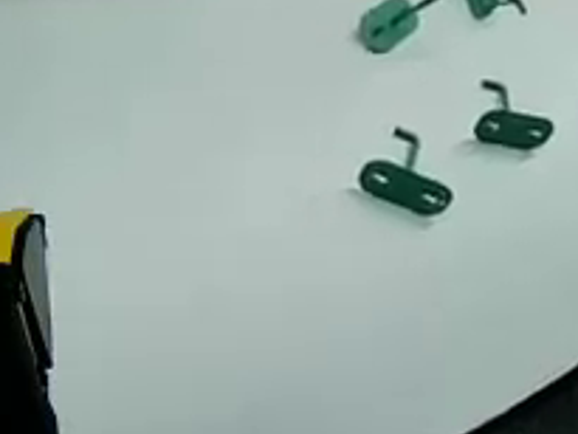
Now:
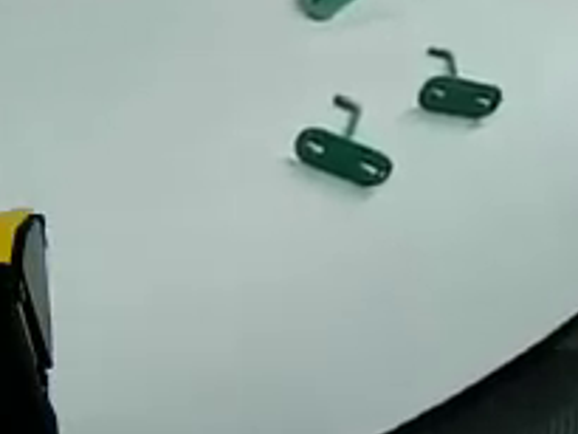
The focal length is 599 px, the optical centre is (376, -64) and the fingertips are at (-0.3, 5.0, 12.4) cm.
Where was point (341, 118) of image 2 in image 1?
[402, 149]
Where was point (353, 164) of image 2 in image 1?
[415, 195]
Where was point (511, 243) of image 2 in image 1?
[559, 270]
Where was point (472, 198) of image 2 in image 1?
[522, 228]
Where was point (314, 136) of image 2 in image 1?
[378, 168]
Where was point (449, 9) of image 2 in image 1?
[502, 43]
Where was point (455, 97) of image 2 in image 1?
[509, 129]
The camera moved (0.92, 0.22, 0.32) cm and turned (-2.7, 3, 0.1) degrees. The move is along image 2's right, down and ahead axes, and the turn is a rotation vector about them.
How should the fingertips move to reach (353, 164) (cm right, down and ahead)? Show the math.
Same point in image 1: (415, 195)
Lens distortion: too large to triangulate
Depth ≈ 25.5 cm
Right of the camera ≈ -1.0 cm
Down from the camera ≈ 10.2 cm
Offset = (right, down, depth) − fingertips = (-1.0, 10.2, 25.5) − (-0.3, 5.0, 12.4) = (-0.7, 5.2, 13.1) cm
Between the fingers? no
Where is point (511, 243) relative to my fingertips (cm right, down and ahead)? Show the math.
Same point in image 1: (559, 270)
Lens distortion: too large to triangulate
Depth ≈ 25.9 cm
Right of the camera ≈ 6.6 cm
Down from the camera ≈ 15.0 cm
Offset = (right, down, depth) − fingertips = (6.6, 15.0, 25.9) − (-0.3, 5.0, 12.4) = (6.9, 10.0, 13.5) cm
Between the fingers? no
